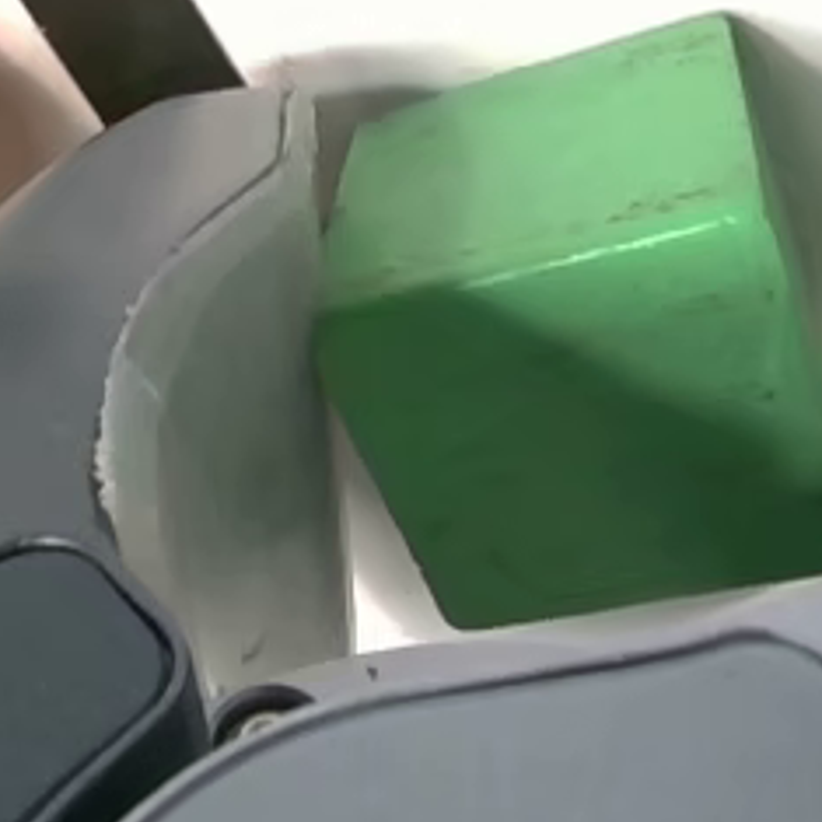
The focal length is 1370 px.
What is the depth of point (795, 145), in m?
0.141
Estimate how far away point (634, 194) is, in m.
0.112
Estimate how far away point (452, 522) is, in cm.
12.1
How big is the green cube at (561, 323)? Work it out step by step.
Real size ~ 5.2 cm
Endpoints: (496, 79), (636, 599)
Apparent size = sqrt((636 - 496)**2 + (599 - 79)**2) = 539 px
